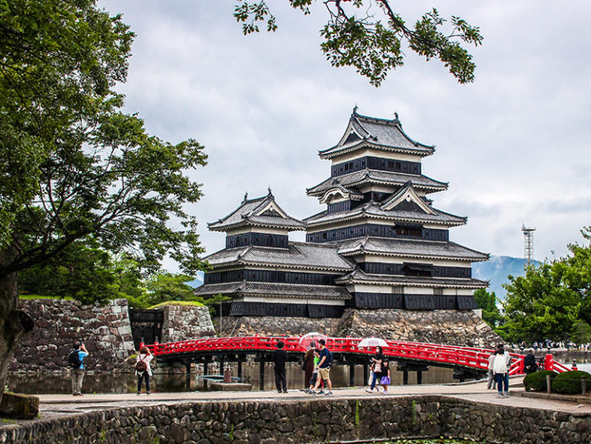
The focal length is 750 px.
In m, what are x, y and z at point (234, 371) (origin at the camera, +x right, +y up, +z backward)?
(-3.43, -8.49, -42.89)

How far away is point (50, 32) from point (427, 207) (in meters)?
47.1

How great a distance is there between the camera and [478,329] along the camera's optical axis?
2086 inches

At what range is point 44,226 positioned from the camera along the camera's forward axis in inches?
611

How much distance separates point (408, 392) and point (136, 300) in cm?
2786

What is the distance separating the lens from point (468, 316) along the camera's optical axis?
5422 centimetres

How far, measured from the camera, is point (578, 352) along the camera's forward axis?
71.6 metres

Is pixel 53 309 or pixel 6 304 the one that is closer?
pixel 6 304

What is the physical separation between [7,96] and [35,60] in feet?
4.90

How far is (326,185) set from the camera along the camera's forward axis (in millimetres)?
58195

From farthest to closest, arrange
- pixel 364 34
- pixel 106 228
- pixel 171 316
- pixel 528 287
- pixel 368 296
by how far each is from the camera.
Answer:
pixel 368 296, pixel 171 316, pixel 528 287, pixel 106 228, pixel 364 34

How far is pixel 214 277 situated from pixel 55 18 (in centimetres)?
4256

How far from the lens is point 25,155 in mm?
10836

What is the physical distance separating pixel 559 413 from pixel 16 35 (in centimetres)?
1335

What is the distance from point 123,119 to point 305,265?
34.8 m

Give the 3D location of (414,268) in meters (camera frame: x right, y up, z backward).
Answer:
(8.46, -3.29, -53.08)

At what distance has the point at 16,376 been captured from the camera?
31.2 meters

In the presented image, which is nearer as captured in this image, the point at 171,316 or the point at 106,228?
the point at 106,228

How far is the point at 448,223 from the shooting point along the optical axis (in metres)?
55.4

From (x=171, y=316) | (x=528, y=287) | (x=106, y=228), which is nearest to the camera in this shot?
(x=106, y=228)

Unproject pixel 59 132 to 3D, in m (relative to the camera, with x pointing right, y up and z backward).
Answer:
(-4.36, 1.65, -14.19)

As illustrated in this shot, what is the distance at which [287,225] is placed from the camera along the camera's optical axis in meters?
50.6

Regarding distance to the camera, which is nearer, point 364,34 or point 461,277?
point 364,34
